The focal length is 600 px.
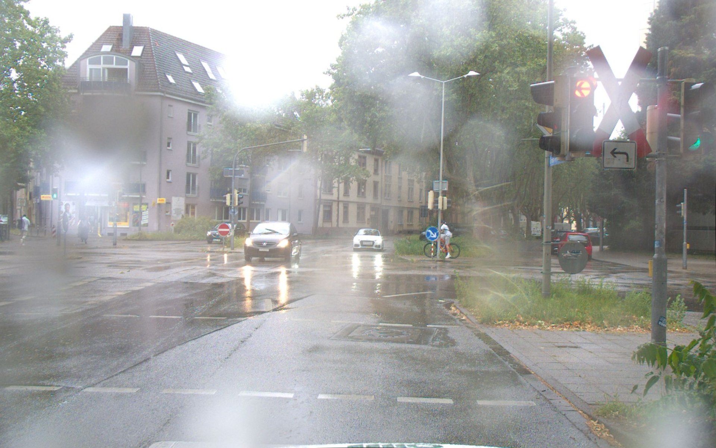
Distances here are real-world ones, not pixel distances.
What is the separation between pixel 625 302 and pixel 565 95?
4.88 metres

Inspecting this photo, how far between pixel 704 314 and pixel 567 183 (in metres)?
5.46

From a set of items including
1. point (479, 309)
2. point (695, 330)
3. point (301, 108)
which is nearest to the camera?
point (695, 330)

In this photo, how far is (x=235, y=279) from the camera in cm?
2971

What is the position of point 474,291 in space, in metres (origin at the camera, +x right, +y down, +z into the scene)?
(1.99, 1.22, 10.79)

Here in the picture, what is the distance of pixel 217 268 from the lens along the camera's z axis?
29751mm

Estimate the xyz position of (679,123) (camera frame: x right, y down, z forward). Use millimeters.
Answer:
(3624, -1062, 6910)

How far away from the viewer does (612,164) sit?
7013 mm

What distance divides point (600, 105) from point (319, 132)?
189 feet

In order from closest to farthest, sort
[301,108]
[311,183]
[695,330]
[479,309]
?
[695,330] < [479,309] < [301,108] < [311,183]

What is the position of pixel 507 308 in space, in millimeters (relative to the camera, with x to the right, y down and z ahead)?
(2376, 1396, 9984)

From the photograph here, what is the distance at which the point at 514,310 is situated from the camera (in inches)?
385

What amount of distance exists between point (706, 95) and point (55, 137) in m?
40.4

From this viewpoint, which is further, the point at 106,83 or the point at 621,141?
the point at 106,83

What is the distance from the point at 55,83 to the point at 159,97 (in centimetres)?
1620

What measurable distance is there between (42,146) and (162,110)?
19.5 m

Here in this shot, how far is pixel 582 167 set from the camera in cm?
718

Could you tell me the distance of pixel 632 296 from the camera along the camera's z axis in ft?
33.2

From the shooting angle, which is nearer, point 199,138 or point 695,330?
point 695,330

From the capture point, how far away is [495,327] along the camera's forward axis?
9.02m

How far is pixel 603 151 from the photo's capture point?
7003 mm

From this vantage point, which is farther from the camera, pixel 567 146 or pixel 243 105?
pixel 243 105

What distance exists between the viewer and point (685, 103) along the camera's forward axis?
22.4 ft
